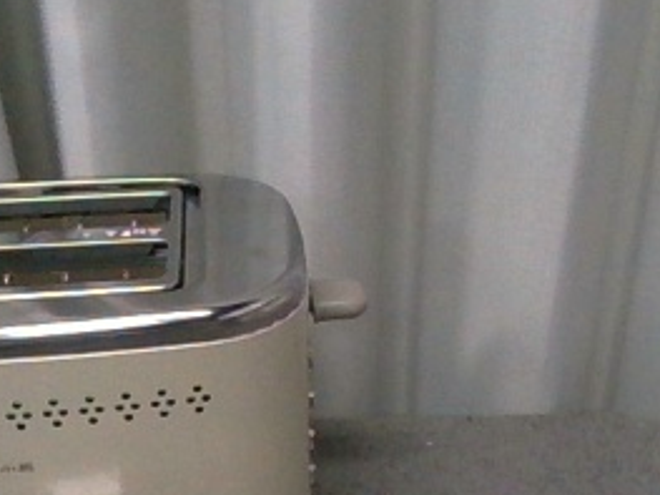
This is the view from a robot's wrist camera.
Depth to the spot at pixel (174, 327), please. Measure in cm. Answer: 36.1 cm
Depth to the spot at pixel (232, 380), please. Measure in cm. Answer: 37.3 cm
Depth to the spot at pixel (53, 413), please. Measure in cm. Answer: 36.6 cm
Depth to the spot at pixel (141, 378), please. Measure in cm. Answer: 36.5 cm
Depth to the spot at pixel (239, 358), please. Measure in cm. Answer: 37.2 cm
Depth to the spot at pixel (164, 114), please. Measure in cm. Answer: 57.8 cm
